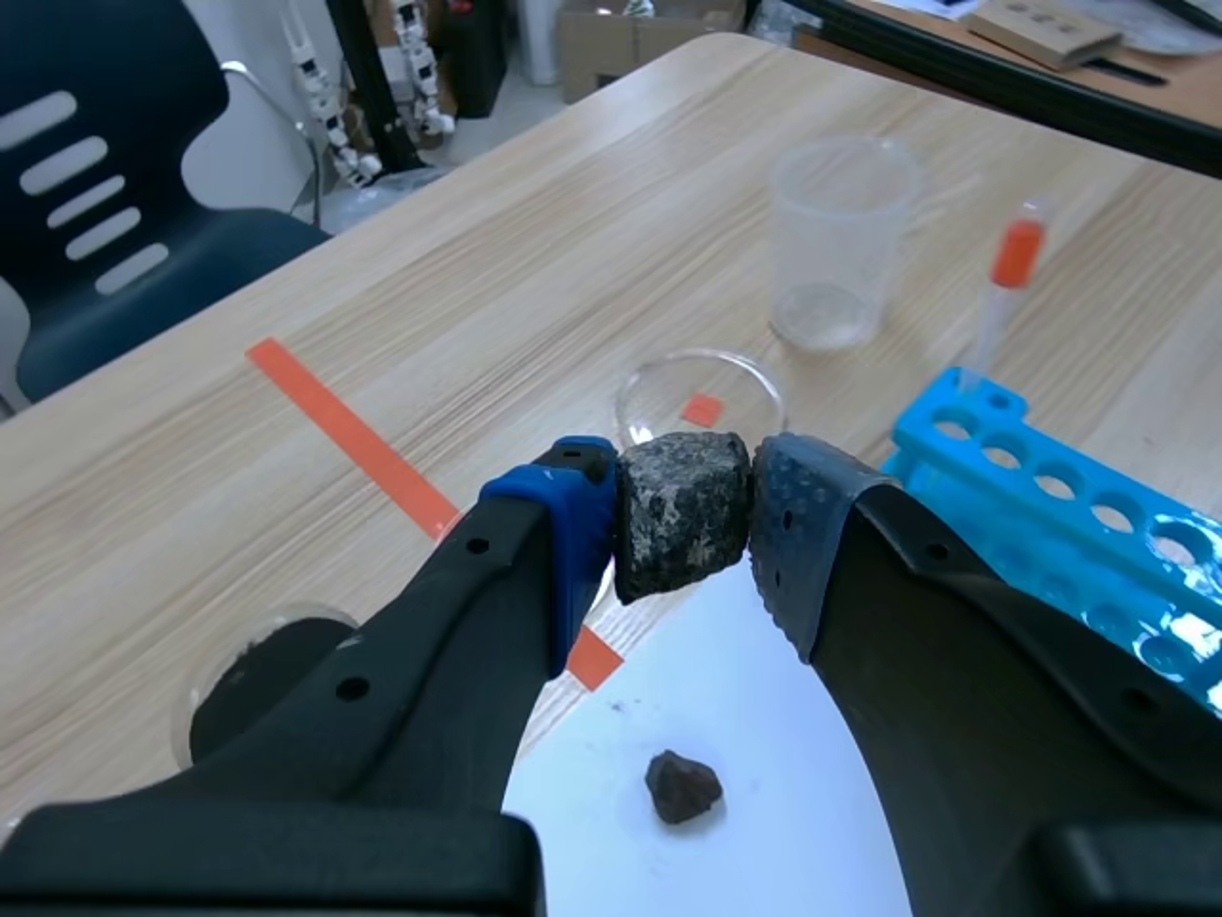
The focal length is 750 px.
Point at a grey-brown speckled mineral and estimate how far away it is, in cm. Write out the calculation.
Pixel: (684, 482)
Edges: (683, 432), (683, 585)
Size in the image = 585 - 432 = 153 px
Physical size ≈ 2.9 cm
Depth = focal length × physical size / size in the image = 750 × 2.9 / 153 = 14.2 cm
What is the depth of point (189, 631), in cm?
35.4
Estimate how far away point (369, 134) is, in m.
1.805
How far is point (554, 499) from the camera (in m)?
0.115
